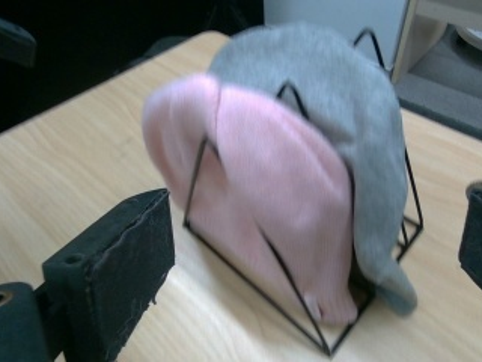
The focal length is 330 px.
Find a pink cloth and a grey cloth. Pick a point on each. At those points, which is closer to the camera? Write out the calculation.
Pink cloth: pixel (274, 189), depth ≈ 17.1 cm
Grey cloth: pixel (298, 53), depth ≈ 22.0 cm
Compare the depths: 17.1 < 22.0
Answer: pink cloth
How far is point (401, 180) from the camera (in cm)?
18.8
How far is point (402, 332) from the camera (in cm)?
27.2
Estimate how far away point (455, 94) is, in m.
1.437
